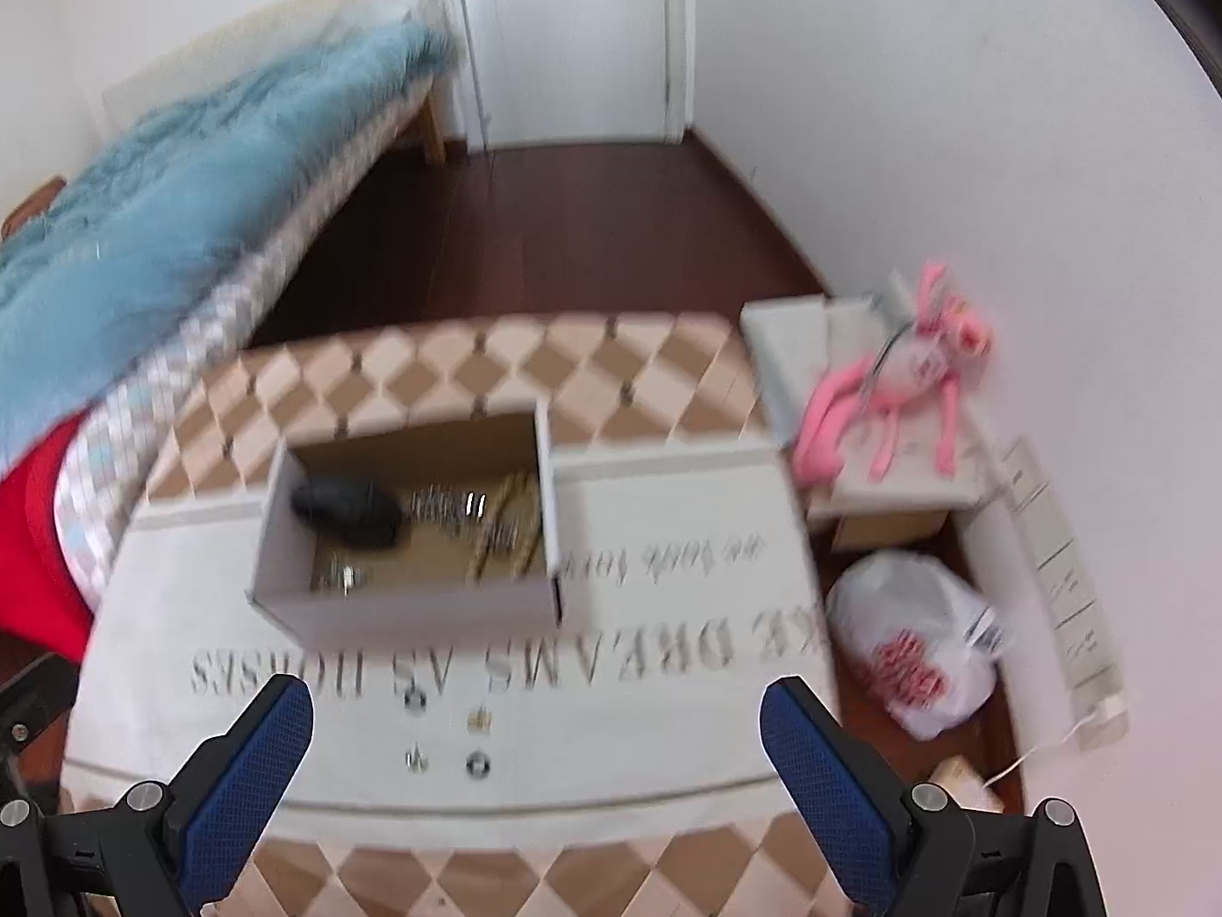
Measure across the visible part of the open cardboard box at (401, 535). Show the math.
Real size ≈ 14.5 cm
Opposite edges: (391, 429), (413, 649)
Size in pixels = √((413 − 391)² + (649 − 429)²) = 221 px
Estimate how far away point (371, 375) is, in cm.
47.4
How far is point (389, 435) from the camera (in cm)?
34.6
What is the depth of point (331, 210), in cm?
87.4
